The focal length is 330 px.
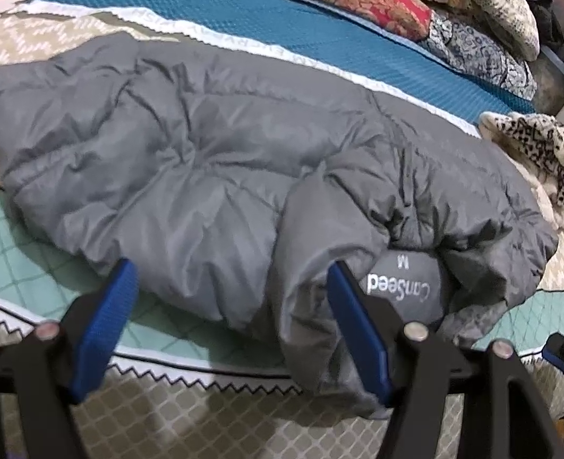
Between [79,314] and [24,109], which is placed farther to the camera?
[24,109]

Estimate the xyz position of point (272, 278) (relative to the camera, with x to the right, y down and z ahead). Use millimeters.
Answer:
(-4, 21, 143)

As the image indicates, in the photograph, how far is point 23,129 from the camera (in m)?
0.111

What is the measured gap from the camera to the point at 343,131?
0.191 meters

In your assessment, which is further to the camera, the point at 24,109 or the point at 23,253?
the point at 23,253

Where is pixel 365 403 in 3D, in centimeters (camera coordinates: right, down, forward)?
(4.3, 8.5, 14.1)

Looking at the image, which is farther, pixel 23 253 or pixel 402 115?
pixel 402 115

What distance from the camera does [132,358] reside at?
160 millimetres

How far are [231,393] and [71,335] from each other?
0.418 feet

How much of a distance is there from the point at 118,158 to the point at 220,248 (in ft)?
0.211

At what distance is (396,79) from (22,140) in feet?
1.782

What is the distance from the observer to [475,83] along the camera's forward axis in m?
0.699

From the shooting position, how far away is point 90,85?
14.4cm

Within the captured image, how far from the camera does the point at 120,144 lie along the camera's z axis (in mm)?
139

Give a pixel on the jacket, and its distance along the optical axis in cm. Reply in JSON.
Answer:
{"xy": [204, 169], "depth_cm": 16.3}

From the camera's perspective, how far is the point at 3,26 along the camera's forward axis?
244 mm

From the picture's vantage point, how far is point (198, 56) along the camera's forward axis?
186 millimetres

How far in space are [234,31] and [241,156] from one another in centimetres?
33.1
